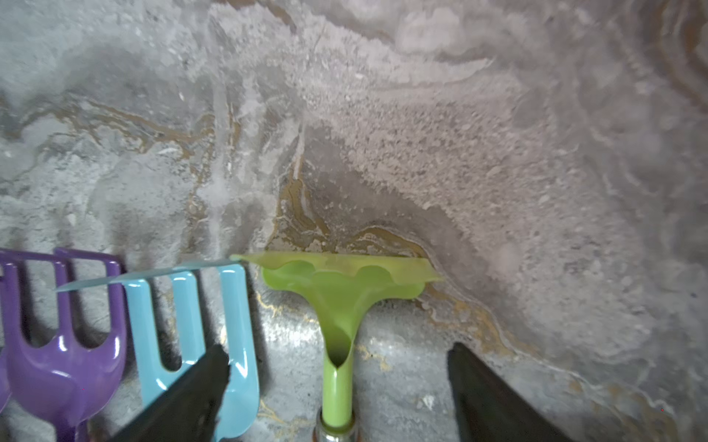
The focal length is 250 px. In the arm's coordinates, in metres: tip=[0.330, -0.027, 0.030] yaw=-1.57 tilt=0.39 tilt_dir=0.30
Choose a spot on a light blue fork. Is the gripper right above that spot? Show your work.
Light blue fork: pixel (239, 406)
Spot straight below the gripper: (345, 335)
Offset right in the image ≈ -0.056 m
Offset up in the image ≈ -0.044 m
Image right, in the arm's axes = (cos(yaw), sin(yaw)) = (cos(-1.57), sin(-1.57)) = (0.001, -1.000)
Image up, in the arm's axes = (-sin(yaw), cos(yaw)) = (1.000, 0.001)
Move = offset right × image right + offset up × image up = -0.056 × (0.001, -1.000) + (-0.044) × (1.000, 0.001) = (-0.044, 0.056) m
Target = tip + move = (0.330, -0.027) + (-0.044, 0.056) = (0.286, 0.029) m
Length of the move = √((-0.044)² + 0.056²) = 0.071 m
Lined up (within 0.02 m)? 0.071 ≥ 0.02, so no
